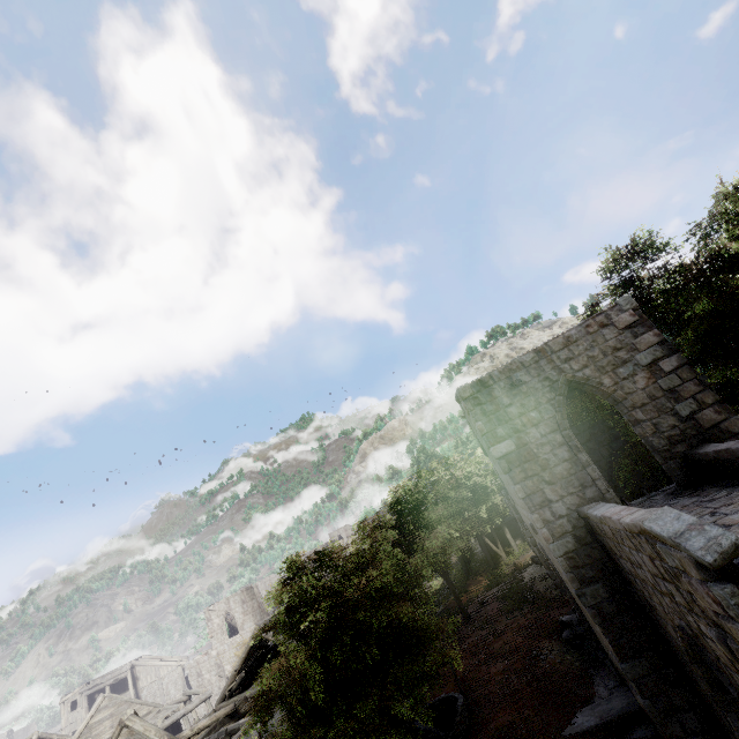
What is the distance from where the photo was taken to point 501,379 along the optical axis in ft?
38.7

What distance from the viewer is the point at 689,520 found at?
5.11 meters

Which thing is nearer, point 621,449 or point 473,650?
point 621,449

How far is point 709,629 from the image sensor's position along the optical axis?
18.0 ft

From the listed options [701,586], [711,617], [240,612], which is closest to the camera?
[701,586]

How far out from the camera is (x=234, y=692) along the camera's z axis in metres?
25.1

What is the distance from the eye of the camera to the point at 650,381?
10609 mm

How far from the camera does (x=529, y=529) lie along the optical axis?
15266 mm

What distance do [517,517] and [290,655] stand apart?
48.2 feet

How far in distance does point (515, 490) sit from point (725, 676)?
17.0 ft

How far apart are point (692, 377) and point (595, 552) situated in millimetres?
5551

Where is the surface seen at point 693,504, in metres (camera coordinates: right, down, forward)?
(7.25, 3.01, 8.27)

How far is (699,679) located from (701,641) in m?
2.59

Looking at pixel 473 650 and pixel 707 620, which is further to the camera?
pixel 473 650

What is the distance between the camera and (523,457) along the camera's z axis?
432 inches

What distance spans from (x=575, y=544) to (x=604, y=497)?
151cm

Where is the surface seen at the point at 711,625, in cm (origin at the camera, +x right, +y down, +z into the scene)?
(506, 378, 546)

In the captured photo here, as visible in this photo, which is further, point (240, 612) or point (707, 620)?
point (240, 612)

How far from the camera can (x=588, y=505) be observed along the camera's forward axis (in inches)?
378

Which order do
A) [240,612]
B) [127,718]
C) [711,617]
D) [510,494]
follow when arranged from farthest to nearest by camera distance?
1. [240,612]
2. [127,718]
3. [510,494]
4. [711,617]

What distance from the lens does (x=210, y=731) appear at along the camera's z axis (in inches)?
787

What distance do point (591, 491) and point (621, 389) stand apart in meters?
3.07

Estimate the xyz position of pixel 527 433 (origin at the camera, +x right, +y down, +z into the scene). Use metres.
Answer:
(4.75, 1.93, 11.12)
